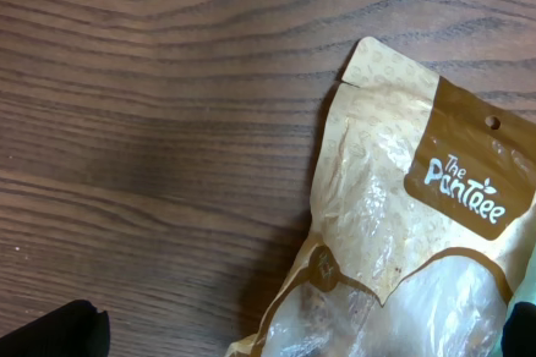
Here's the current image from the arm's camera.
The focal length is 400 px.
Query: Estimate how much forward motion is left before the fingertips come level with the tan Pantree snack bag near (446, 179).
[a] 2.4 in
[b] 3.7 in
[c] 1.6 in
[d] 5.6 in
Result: b
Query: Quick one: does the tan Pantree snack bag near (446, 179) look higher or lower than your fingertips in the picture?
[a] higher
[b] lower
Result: a
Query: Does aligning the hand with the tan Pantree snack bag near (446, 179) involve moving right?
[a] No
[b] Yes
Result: b
